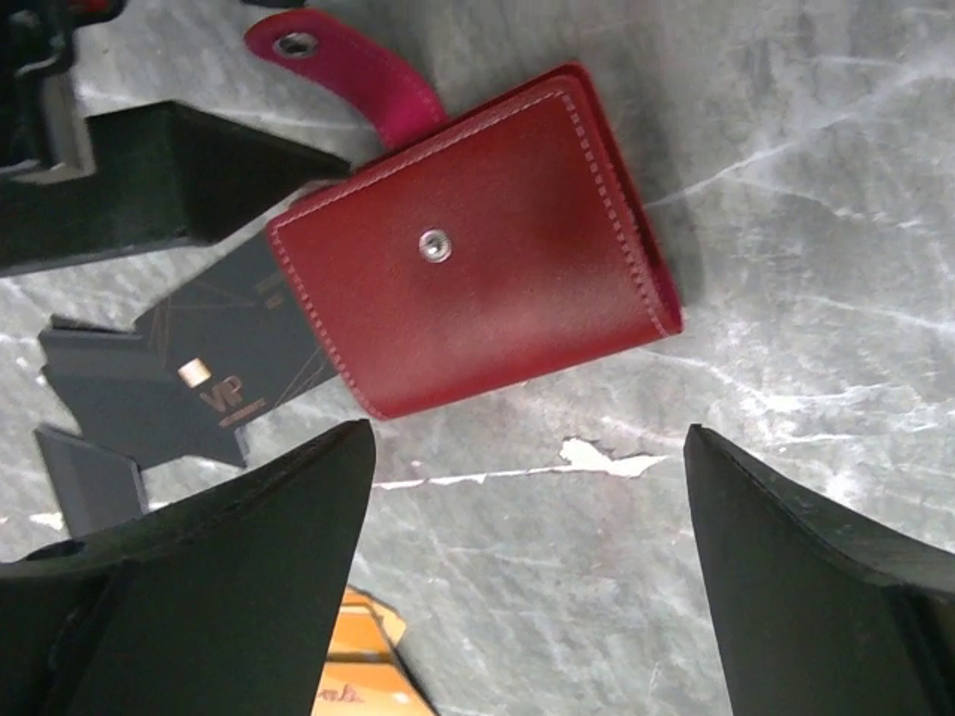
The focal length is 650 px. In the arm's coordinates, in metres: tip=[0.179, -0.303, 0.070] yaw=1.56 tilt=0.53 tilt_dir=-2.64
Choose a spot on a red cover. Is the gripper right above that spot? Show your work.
Red cover: at (548, 294)
Where the gripper would land: (571, 366)
Gap right in the picture ~ -0.007 m
Gap up in the picture ~ 0.022 m
Picture right, in the arm's axes = (cos(yaw), sin(yaw)) = (cos(1.56), sin(1.56)) = (0.011, 1.000)
Picture up, in the arm's axes = (-sin(yaw), cos(yaw)) = (-1.000, 0.011)
Move = gap right * picture right + gap up * picture up = -0.007 * (0.011, 1.000) + 0.022 * (-1.000, 0.011) = (-0.022, -0.007) m
New position = tip + move = (0.179, -0.303) + (-0.022, -0.007) = (0.157, -0.310) m
Distance to move = sqrt((-0.022)**2 + (-0.007)**2) = 0.023 m
Lined up (within 0.02 m)? 0.023 >= 0.02, so no
